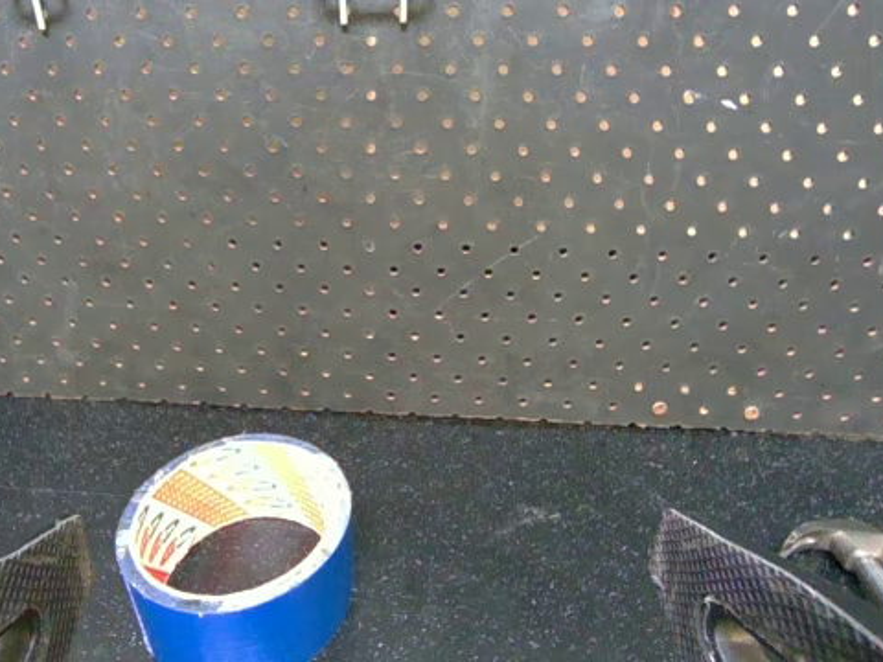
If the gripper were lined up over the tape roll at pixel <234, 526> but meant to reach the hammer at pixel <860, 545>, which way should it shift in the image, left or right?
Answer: right
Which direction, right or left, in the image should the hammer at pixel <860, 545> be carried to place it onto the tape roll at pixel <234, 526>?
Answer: left
